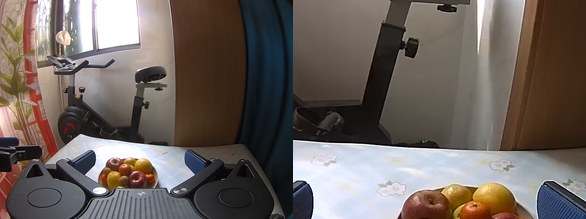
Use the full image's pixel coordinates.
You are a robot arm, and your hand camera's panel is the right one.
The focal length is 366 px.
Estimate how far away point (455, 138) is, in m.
1.317
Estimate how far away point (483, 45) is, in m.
0.954
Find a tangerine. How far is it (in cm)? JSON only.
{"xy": [476, 216], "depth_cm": 40.2}
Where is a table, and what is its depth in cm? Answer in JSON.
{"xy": [353, 188], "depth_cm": 53.9}
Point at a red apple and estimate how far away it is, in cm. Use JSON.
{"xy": [426, 207], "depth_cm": 43.0}
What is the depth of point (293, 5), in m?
1.114
